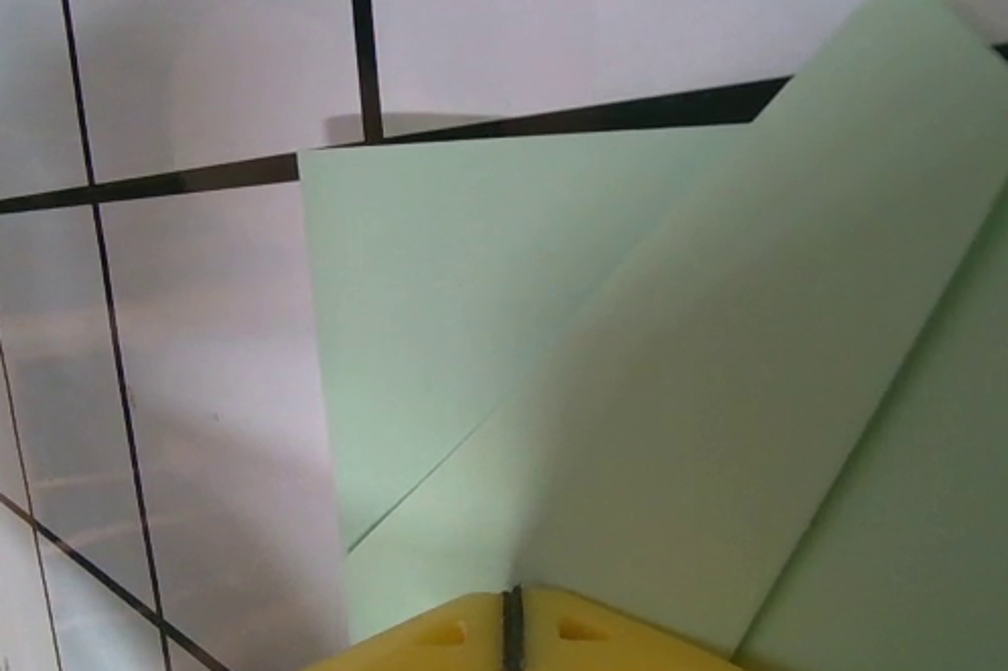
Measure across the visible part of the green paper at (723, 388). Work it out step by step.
Actual size ≈ 2.7 cm
Endpoints: (607, 283), (828, 483)
Size in pixels = √((828 − 607)² + (483 − 283)²) = 298 px
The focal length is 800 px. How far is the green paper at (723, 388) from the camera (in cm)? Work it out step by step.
Distance = focal length × actual size ÷ size in pixels = 800 × 2.7 ÷ 298 = 7.2 cm
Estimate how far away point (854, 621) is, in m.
0.066
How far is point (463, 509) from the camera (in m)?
0.099
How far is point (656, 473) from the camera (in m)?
0.077
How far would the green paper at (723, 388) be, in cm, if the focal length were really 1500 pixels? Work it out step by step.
Distance = focal length × actual size ÷ size in pixels = 1500 × 2.7 ÷ 298 = 13.6 cm
